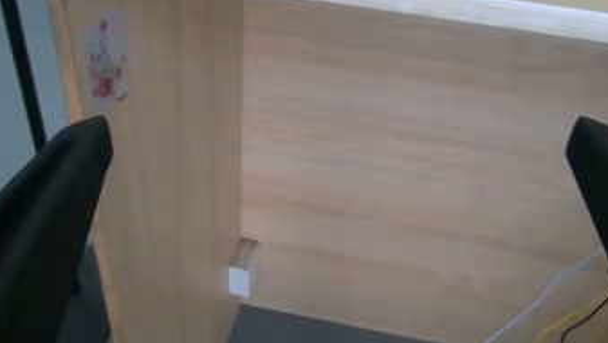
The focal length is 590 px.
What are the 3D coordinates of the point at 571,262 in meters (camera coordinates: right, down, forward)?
(0.477, 0.163, 1.047)

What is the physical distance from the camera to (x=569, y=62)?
2.729ft

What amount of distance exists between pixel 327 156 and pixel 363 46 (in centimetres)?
21.9

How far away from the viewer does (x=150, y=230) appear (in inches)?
27.92

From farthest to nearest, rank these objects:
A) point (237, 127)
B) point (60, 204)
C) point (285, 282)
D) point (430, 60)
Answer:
1. point (285, 282)
2. point (237, 127)
3. point (430, 60)
4. point (60, 204)

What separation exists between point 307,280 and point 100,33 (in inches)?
32.59

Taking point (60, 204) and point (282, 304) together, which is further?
point (282, 304)

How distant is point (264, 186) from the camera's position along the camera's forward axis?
1082 mm

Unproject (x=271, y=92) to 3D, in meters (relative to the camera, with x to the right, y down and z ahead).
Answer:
(-0.055, -0.128, 0.955)

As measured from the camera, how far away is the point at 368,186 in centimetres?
103.6

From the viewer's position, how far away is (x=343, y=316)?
4.139 feet

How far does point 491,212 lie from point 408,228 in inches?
5.95

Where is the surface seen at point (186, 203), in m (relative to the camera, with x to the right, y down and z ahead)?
(-0.166, 0.045, 0.817)

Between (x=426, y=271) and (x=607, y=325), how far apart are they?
13.76 inches

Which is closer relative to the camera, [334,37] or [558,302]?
[334,37]

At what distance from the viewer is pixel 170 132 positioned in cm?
69.8

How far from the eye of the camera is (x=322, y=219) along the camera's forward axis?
1.105m

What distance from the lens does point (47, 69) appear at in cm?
193.9

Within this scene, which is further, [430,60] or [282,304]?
[282,304]

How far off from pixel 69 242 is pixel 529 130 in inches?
35.32

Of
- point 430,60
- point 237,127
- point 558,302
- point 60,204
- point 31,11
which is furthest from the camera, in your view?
point 31,11

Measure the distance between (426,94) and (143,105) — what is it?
1.544ft

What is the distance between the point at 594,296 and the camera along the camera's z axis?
1.074 m
